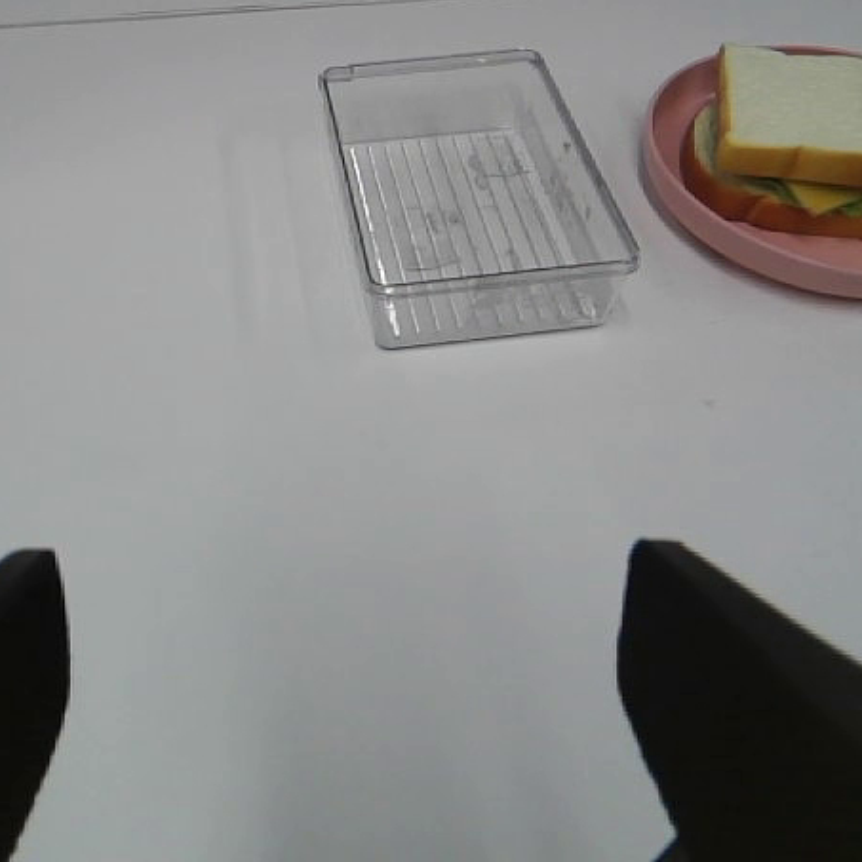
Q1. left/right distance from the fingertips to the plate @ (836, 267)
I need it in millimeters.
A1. Right: 256mm.

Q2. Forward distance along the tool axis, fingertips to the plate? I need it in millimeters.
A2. About 361mm.

